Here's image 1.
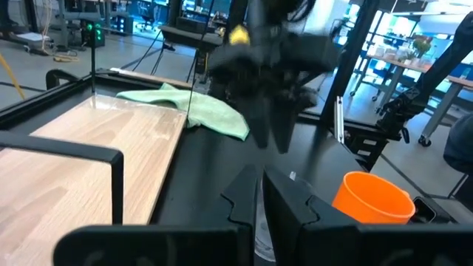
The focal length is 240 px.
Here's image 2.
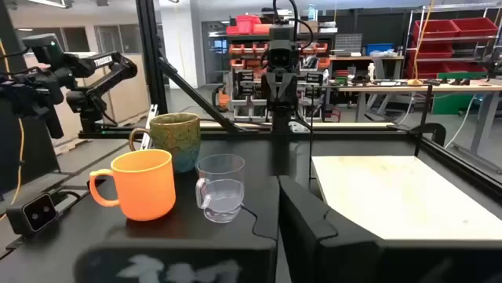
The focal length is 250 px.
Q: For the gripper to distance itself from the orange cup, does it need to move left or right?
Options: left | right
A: right
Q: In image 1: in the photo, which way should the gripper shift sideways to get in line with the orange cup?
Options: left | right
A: right
